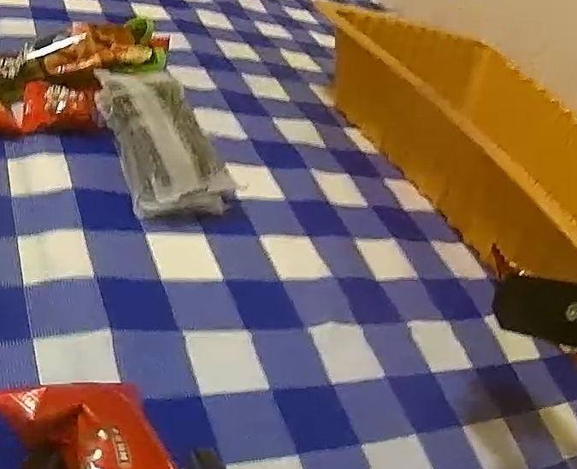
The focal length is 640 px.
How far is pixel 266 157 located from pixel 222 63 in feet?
0.381

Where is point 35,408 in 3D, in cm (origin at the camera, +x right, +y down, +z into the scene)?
(-5.5, 3.8, 12.9)

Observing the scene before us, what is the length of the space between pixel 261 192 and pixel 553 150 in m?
0.286

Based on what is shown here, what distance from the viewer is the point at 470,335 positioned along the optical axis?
300mm

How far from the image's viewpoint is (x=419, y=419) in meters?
0.244

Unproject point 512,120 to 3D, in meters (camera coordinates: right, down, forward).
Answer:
(0.191, -0.097, 0.509)

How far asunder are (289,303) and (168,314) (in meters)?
0.055

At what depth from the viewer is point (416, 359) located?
0.887ft

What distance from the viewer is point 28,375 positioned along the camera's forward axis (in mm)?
190

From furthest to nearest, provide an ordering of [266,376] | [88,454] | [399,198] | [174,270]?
[399,198] > [174,270] > [266,376] > [88,454]

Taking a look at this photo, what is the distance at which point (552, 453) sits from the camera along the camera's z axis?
10.29 inches

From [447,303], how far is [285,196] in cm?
9.8

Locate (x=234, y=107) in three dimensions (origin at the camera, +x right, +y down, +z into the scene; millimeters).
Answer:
(-31, -78, 388)

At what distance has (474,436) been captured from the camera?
250mm

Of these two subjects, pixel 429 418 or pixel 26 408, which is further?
pixel 429 418

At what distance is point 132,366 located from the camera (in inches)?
8.23

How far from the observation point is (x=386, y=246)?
0.330 meters

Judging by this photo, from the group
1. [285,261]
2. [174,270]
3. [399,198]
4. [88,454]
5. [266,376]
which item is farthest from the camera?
[399,198]

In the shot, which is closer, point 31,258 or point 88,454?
point 88,454

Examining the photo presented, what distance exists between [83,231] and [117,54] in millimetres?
114

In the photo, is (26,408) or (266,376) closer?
(26,408)

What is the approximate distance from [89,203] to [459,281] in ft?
0.631

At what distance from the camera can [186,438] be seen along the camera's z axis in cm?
19.6
